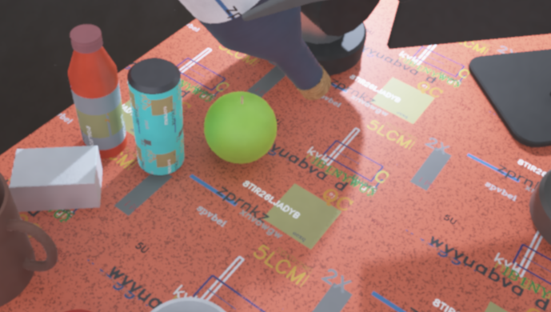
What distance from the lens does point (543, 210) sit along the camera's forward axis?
66.4 cm

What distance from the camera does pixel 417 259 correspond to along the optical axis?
644 millimetres

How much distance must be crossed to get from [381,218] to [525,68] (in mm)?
348

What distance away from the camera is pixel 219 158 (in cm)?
71.3

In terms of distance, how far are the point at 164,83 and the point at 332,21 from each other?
0.856ft

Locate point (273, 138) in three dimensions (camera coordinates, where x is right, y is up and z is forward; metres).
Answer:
(-0.002, 0.020, 0.684)

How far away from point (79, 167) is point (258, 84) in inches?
10.69

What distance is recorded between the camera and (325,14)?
2.426 ft

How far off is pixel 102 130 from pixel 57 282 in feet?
0.554

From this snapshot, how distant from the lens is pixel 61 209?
2.116 feet

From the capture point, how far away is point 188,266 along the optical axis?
615 mm

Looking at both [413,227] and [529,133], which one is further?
[529,133]

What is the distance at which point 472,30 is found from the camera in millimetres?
698

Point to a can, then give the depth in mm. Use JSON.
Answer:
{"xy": [157, 115], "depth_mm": 611}

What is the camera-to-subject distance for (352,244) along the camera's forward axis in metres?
0.649

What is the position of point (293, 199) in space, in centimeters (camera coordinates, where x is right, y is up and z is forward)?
(2.0, -4.9, 68.2)

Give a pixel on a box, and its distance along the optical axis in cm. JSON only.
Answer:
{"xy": [56, 178], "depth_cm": 61.9}

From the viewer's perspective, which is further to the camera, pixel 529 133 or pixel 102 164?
pixel 529 133
